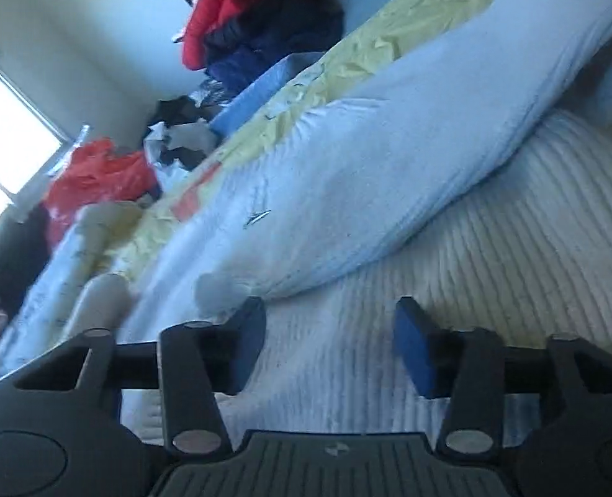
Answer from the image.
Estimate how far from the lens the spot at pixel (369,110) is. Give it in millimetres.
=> 300 mm
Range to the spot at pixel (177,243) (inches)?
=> 17.9 in
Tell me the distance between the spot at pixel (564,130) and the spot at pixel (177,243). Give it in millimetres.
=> 388 mm
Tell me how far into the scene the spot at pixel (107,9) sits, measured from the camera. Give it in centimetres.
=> 235.7 cm
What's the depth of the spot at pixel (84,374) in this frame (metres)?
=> 0.075 m
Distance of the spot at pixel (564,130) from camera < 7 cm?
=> No
